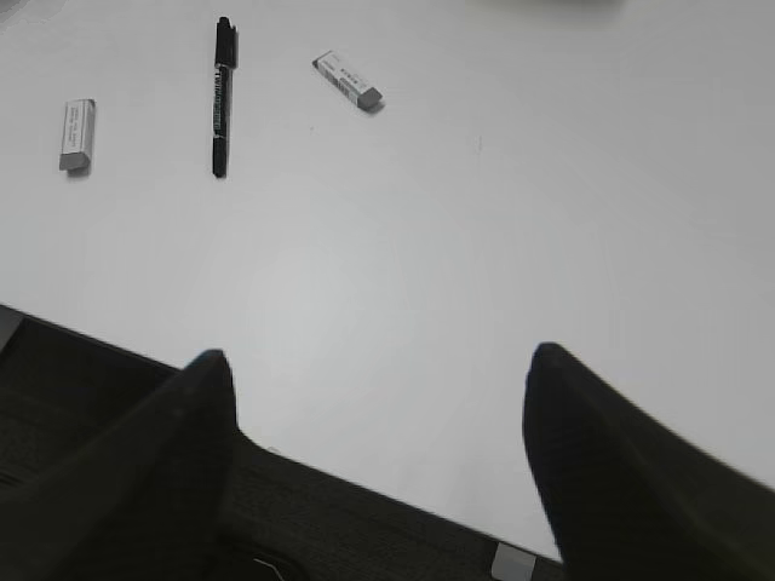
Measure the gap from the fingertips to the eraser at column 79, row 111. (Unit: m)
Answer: 0.379 m
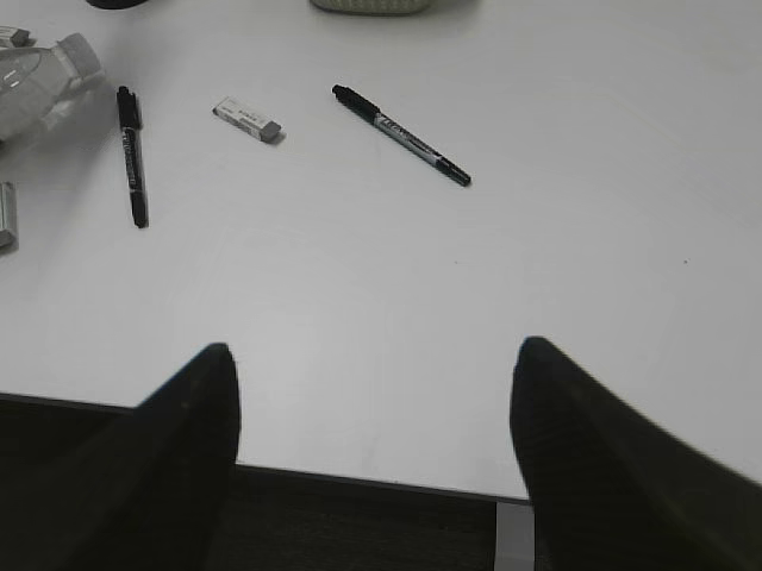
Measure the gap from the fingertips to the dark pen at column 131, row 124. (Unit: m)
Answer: 0.408 m
